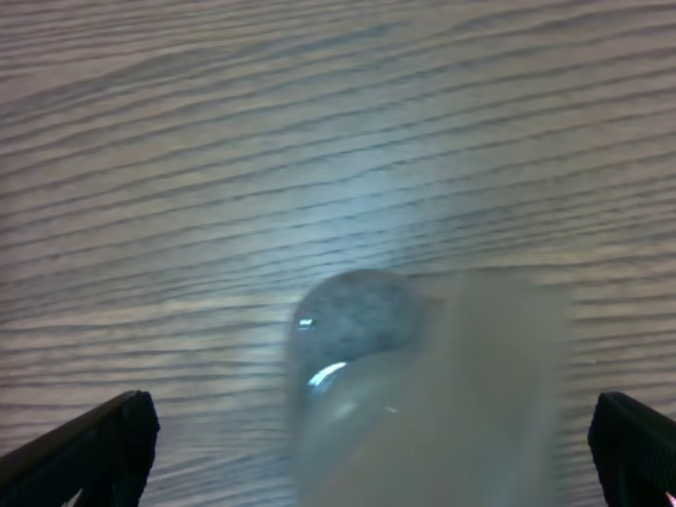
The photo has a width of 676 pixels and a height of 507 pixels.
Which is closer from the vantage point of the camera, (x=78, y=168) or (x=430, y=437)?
(x=430, y=437)

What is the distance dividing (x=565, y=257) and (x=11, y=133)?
269 millimetres

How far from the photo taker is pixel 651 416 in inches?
2.95

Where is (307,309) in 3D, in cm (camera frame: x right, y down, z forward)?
(-1.3, 2.6, 21.2)

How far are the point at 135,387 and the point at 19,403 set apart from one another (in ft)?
0.180

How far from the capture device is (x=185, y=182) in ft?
0.722

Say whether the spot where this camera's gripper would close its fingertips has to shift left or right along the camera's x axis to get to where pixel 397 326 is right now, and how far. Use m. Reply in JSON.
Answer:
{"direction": "right", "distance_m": 0.022}

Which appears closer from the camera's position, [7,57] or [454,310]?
[454,310]

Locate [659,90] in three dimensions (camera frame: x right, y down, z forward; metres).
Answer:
(0.153, -0.077, 0.205)

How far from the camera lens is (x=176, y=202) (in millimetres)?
220

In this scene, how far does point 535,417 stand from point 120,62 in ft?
0.844

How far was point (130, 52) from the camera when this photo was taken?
8.89 inches

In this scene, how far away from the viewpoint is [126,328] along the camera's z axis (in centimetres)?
21.8

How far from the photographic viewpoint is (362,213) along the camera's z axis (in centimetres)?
21.3

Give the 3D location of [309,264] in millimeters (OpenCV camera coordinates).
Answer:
(-13, 5, 213)

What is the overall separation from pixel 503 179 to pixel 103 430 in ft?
0.608

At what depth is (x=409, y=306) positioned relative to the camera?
0.208m

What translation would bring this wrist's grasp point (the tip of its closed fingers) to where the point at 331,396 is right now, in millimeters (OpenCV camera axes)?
(-8, 31, 114)

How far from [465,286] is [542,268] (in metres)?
0.037

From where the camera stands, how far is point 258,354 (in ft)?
0.697

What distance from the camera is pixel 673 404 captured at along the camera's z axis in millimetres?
197

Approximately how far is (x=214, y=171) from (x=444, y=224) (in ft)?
0.363

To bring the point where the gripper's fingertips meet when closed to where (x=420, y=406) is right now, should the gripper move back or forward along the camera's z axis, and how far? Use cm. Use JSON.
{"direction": "forward", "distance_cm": 11.1}

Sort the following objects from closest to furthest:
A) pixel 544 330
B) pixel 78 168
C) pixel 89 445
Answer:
1. pixel 89 445
2. pixel 544 330
3. pixel 78 168

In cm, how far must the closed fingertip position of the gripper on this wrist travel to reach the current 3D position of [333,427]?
12.2

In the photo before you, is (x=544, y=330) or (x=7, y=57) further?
(x=7, y=57)

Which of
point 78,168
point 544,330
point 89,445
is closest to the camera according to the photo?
point 89,445
